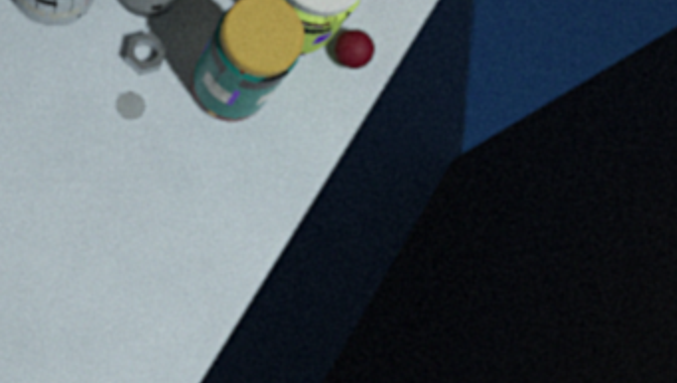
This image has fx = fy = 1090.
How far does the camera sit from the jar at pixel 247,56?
83 cm
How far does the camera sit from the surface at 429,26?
207 cm
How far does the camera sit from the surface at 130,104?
94 cm
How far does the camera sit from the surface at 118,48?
95 cm
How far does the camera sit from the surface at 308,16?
90 cm
